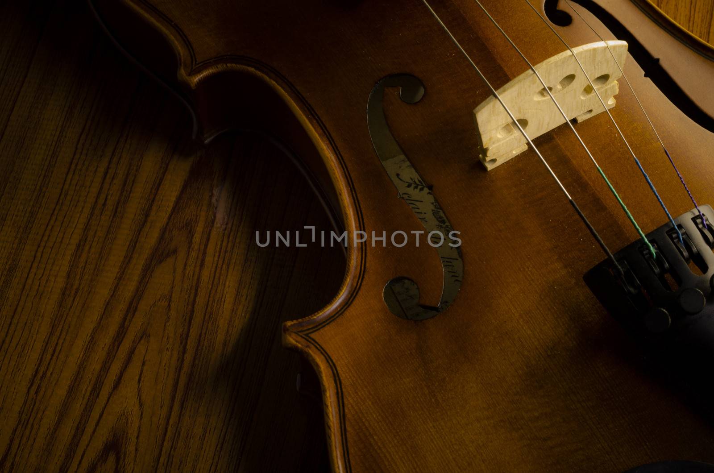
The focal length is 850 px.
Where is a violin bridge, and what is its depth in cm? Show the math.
Pixel: (542, 103)
Endpoints: (479, 142), (626, 49)
Span in pixels = sqrt((626 - 479)**2 + (142 - 49)**2) = 174 px
Physical span ~ 4.0 cm
Distance = focal length * physical span / span in pixels = 850 * 4.0 / 174 = 19.5 cm
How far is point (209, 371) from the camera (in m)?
0.24
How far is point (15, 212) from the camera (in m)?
0.26
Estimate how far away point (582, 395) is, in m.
0.18
